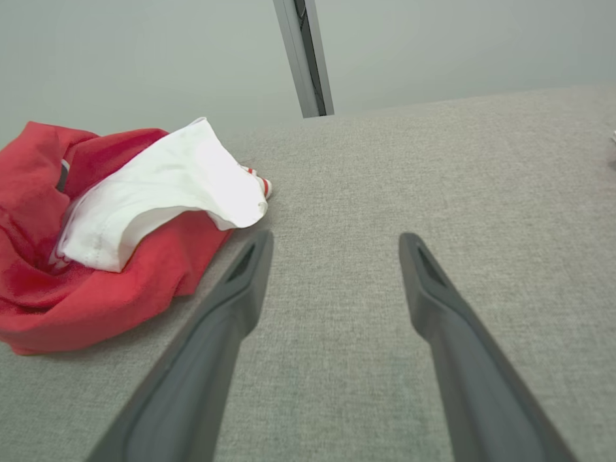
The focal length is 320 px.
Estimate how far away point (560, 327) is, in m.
0.14
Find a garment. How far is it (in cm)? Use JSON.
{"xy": [87, 219], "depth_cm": 16.8}
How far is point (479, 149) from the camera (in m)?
0.26
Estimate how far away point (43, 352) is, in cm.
17.5
